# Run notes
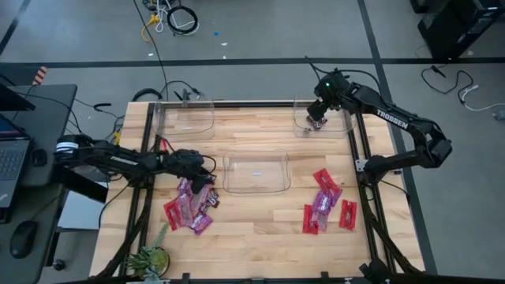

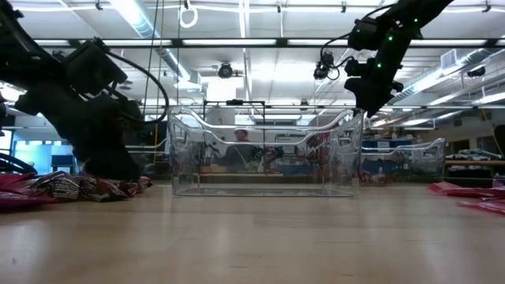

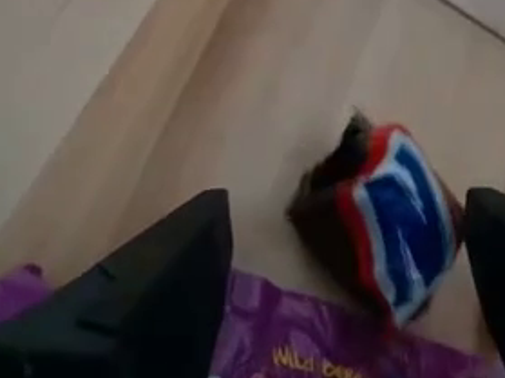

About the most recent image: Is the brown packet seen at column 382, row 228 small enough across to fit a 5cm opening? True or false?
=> True
